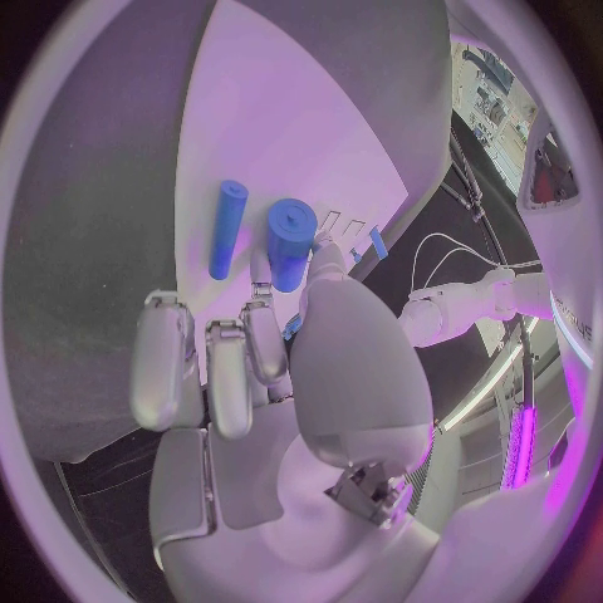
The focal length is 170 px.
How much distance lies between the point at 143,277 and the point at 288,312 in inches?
9.66

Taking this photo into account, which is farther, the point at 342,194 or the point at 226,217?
the point at 342,194

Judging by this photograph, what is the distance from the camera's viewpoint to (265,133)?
6.7cm

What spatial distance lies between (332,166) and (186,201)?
10.1 centimetres

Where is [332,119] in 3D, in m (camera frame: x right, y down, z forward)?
(0.022, -0.089, 0.080)

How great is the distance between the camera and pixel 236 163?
0.070 m

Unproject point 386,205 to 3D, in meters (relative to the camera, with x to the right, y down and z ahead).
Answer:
(0.147, -0.124, 0.235)

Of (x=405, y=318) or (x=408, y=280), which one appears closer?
(x=405, y=318)

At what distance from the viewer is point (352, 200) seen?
0.162m

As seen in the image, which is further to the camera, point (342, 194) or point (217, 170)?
point (342, 194)

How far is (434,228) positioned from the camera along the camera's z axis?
567 mm

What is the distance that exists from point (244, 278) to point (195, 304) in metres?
0.045

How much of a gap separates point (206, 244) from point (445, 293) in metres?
0.449

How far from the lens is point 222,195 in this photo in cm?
6.7

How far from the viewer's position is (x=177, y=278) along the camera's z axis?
0.308ft

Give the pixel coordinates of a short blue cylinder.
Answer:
[292, 243]

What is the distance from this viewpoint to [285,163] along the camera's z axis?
0.087m

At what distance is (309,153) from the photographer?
9.1 centimetres

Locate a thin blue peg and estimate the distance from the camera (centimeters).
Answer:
[226, 226], 7.6 centimeters
